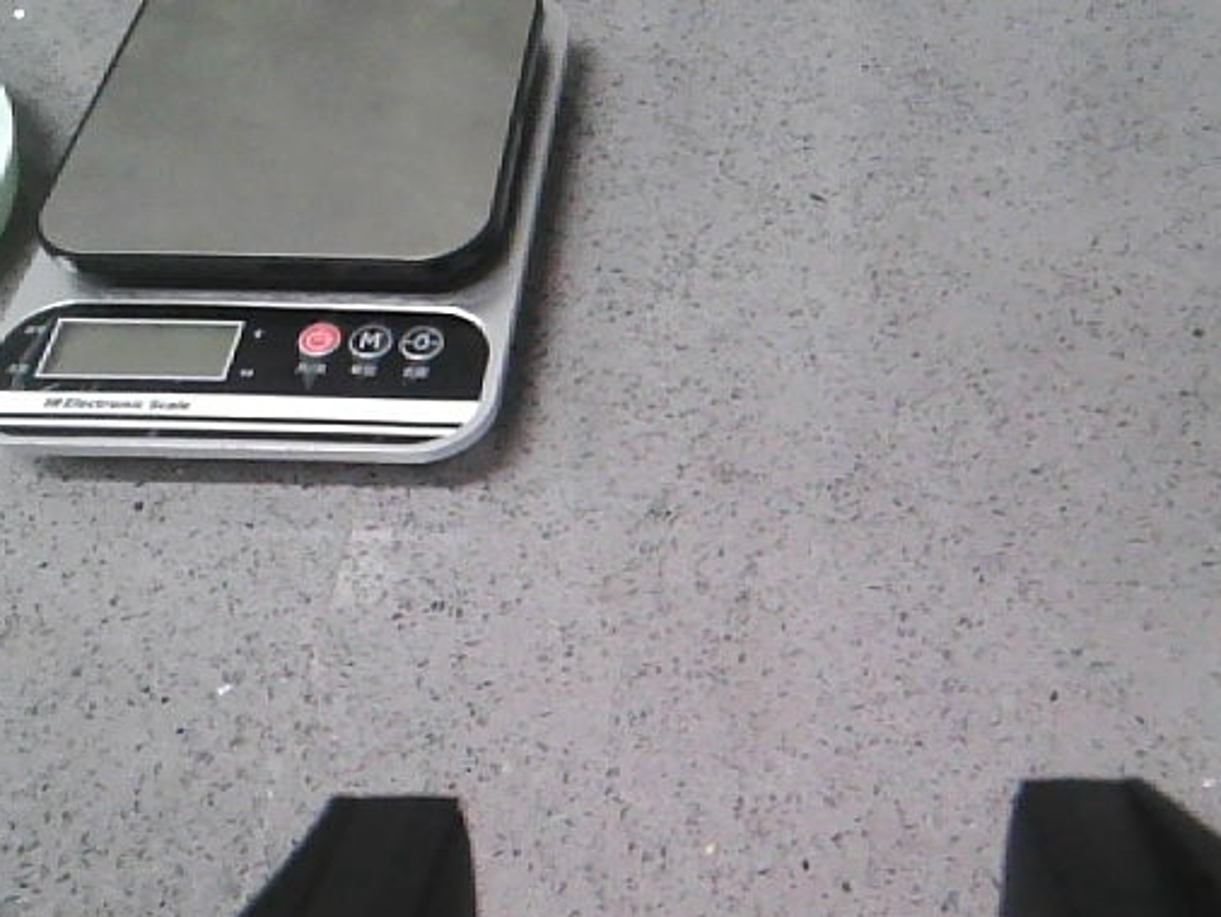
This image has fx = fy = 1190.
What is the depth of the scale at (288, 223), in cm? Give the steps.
Physical span ≈ 14.1 cm
Opposite edges: (38, 222), (533, 232)
Span in pixels = √((533 - 38)² + (232 - 222)²) = 495 px
Depth = focal length · physical span / span in pixels = 1190 · 14.1 / 495 = 33.9 cm
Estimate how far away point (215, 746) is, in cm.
29.3
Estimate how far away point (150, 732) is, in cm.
29.6
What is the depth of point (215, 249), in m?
0.338
